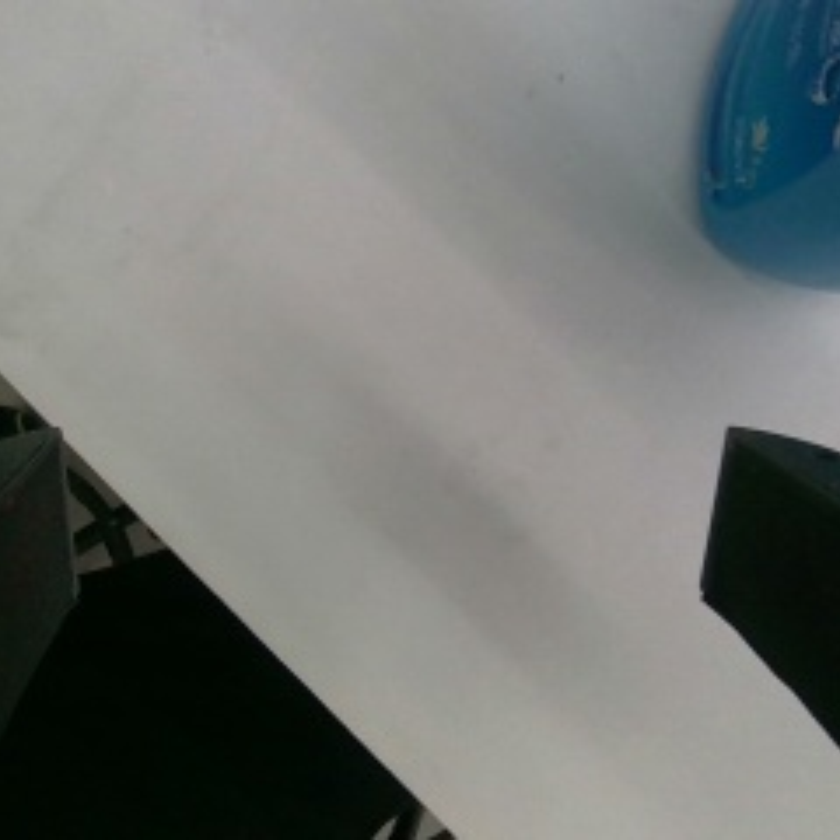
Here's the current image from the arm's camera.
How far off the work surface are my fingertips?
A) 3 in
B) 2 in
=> A
